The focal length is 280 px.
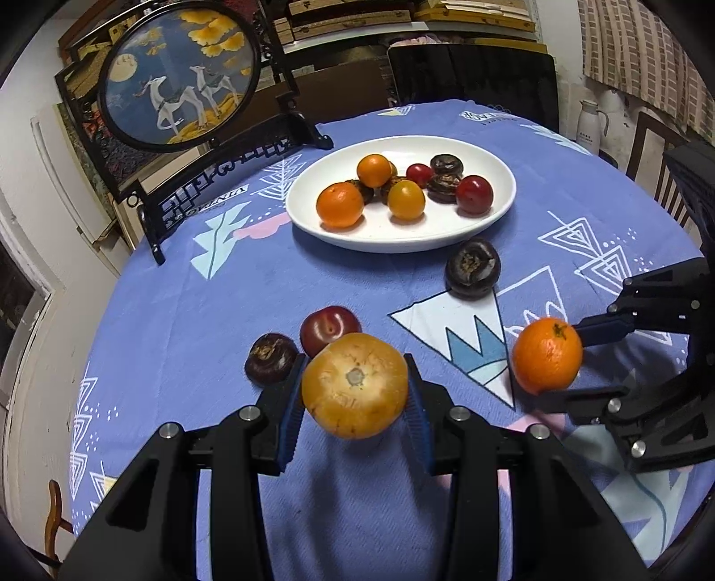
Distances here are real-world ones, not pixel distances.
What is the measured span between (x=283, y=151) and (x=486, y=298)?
487 mm

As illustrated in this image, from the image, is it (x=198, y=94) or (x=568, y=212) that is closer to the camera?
(x=568, y=212)

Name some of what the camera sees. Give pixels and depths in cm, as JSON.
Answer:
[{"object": "yellow fruit", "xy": [354, 385], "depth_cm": 9.2}, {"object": "desk", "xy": [313, 277], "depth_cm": 24.7}]

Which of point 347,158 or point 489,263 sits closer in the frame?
point 489,263

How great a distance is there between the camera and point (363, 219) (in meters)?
0.274

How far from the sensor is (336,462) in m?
0.140

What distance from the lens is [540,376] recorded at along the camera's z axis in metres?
0.112

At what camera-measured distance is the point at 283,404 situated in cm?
8.5

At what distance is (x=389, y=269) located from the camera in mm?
232

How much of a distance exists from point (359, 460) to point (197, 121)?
52.3 centimetres

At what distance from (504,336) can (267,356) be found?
16.4 cm

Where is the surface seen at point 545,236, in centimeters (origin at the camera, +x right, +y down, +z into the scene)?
(18.7, -5.6, 21.6)

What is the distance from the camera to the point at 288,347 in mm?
181

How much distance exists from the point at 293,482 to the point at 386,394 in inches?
4.02

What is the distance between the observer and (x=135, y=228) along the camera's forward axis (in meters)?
1.042

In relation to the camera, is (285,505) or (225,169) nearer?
(285,505)

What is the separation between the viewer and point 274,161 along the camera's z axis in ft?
1.641

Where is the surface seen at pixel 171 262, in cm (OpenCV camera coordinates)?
(-27.4, -4.8, 34.5)
